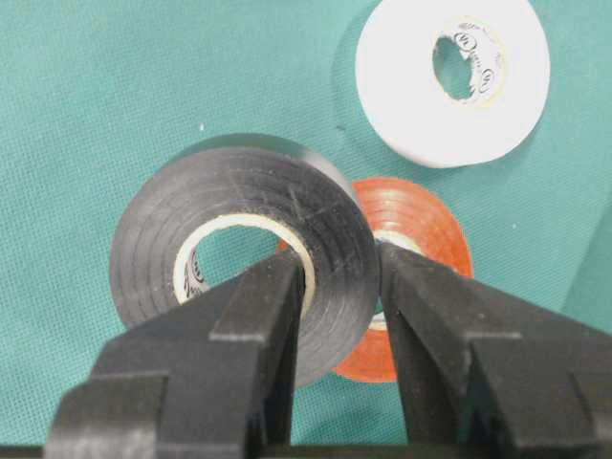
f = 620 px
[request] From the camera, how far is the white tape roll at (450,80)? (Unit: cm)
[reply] 25.2 cm
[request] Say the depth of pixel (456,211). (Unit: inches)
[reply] 10.1 in
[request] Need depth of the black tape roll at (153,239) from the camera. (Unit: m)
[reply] 0.149 m
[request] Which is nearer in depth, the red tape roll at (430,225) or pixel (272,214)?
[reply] pixel (272,214)
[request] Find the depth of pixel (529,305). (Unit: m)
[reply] 0.100 m
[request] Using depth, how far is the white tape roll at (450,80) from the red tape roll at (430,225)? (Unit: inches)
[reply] 2.5 in
